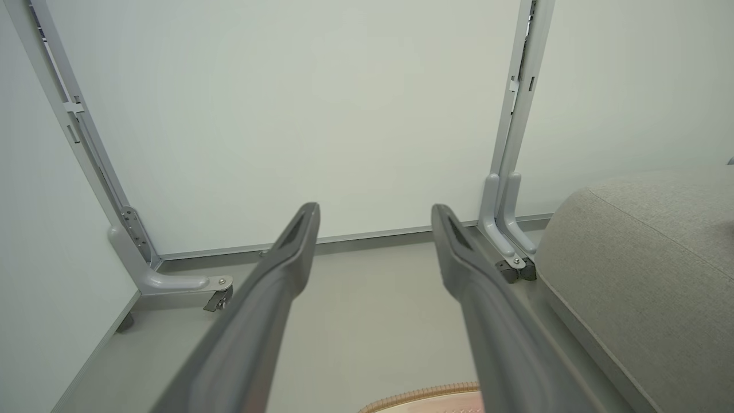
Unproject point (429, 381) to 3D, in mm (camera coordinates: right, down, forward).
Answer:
(121, 363, 541)

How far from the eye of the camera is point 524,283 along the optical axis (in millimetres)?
743

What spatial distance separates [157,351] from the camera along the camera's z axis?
605 millimetres

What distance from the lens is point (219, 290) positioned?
26.67 inches

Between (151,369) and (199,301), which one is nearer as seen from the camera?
(151,369)

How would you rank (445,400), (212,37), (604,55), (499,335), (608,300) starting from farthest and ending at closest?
1. (604,55)
2. (212,37)
3. (608,300)
4. (445,400)
5. (499,335)

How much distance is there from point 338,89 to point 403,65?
15.8cm

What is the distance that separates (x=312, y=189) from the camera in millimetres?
741

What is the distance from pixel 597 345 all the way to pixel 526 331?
0.61m

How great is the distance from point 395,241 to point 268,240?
39.6 cm

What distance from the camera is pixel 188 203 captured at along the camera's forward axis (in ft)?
2.32

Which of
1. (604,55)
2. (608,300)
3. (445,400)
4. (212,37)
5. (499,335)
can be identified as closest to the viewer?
(499,335)

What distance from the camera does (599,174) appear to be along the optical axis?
34.13 inches

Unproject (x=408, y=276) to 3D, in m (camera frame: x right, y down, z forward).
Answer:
(0.116, 0.225, 0.789)

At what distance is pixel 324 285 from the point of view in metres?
0.76

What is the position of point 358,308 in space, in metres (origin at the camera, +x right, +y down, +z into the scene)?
(-0.023, 0.281, 0.697)

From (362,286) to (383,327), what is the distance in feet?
0.44

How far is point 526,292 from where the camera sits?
711 millimetres

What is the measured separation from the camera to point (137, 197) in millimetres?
677

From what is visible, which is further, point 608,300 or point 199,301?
point 199,301

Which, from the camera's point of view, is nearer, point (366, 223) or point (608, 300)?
point (608, 300)

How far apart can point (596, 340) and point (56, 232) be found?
970 mm

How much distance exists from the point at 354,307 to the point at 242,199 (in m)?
0.40
